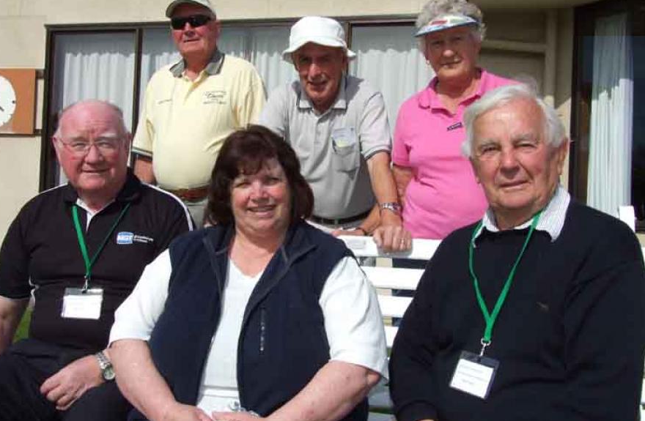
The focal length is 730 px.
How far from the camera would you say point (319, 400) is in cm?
222

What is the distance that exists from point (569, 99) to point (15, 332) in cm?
514

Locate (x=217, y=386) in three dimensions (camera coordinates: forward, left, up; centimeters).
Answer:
(240, 35, -58)

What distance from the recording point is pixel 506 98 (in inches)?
91.2

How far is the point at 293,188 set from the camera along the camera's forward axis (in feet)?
8.53

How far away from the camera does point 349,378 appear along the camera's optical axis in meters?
2.27

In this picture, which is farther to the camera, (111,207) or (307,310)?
(111,207)

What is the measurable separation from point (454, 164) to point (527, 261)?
1.07 metres

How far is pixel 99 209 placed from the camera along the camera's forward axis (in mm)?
3083

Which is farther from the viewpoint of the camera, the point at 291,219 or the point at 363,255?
the point at 363,255

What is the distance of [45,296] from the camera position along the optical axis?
3026mm

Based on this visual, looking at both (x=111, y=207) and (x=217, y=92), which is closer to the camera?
(x=111, y=207)

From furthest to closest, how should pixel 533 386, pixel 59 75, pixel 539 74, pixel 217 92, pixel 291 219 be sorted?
pixel 59 75, pixel 539 74, pixel 217 92, pixel 291 219, pixel 533 386

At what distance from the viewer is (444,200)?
10.6 ft

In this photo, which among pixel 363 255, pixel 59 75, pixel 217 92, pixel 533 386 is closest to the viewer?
pixel 533 386

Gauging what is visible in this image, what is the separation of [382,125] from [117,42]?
5061 mm

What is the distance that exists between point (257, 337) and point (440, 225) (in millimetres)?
1223

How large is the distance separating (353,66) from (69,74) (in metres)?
3.12

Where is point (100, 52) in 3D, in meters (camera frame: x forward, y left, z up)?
(7.75, 2.37, 1.69)

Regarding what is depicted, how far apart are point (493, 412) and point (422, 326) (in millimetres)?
395

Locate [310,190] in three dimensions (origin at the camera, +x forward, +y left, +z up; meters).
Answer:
(2.67, 0.04, 0.07)

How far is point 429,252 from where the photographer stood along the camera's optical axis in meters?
3.05

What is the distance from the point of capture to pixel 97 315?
2.91m
